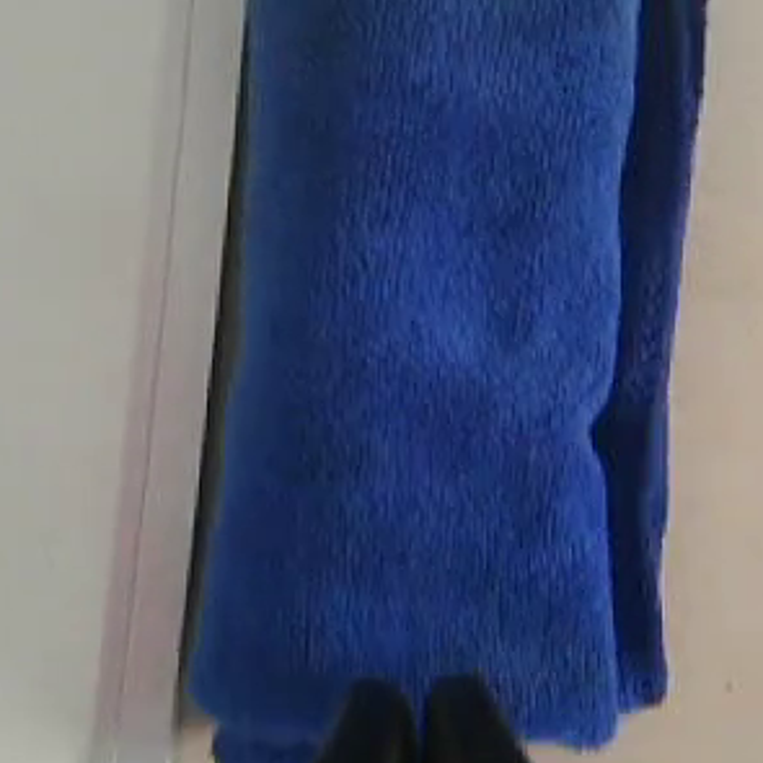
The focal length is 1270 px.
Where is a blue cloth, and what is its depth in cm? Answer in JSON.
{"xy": [474, 45], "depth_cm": 19.4}
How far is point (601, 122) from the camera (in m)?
0.203
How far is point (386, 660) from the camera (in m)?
0.200
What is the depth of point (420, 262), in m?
0.195
